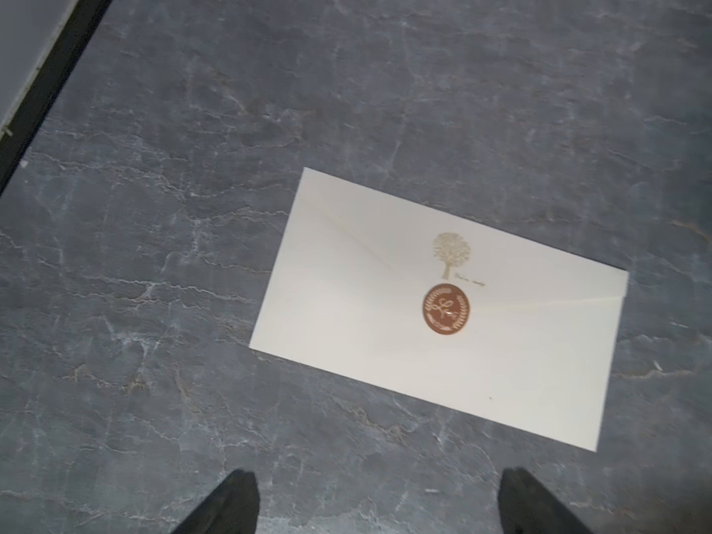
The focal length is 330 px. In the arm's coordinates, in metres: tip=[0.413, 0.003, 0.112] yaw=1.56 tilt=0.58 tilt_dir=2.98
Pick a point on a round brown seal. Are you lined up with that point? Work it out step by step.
Round brown seal: at (444, 302)
Where the gripper would land: (359, 404)
Error right in the picture ~ 0.053 m
Error up in the picture ~ 0.058 m
Picture right, in the arm's axes = (cos(yaw), sin(yaw)) = (cos(1.56), sin(1.56)) = (0.011, 1.000)
Picture up, in the arm's axes = (-sin(yaw), cos(yaw)) = (-1.000, 0.011)
Move = error right * picture right + error up * picture up = 0.053 * (0.011, 1.000) + 0.058 * (-1.000, 0.011) = (-0.057, 0.054) m
Target = tip + move = (0.413, 0.003) + (-0.057, 0.054) = (0.356, 0.057) m
Distance to move = sqrt((-0.057)**2 + 0.054**2) = 0.079 m
Lined up (within 0.02 m)? 0.079 >= 0.02, so no
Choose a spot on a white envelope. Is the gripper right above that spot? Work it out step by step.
White envelope: at (520, 371)
Where the gripper would land: (359, 404)
Error right in the picture ~ 0.101 m
Error up in the picture ~ 0.017 m
Picture right, in the arm's axes = (cos(yaw), sin(yaw)) = (cos(1.56), sin(1.56)) = (0.011, 1.000)
Picture up, in the arm's axes = (-sin(yaw), cos(yaw)) = (-1.000, 0.011)
Move = error right * picture right + error up * picture up = 0.101 * (0.011, 1.000) + 0.017 * (-1.000, 0.011) = (-0.016, 0.101) m
Target = tip + move = (0.413, 0.003) + (-0.016, 0.101) = (0.397, 0.104) m
Distance to move = sqrt((-0.016)**2 + 0.101**2) = 0.102 m
Lined up (within 0.02 m)? 0.102 >= 0.02, so no
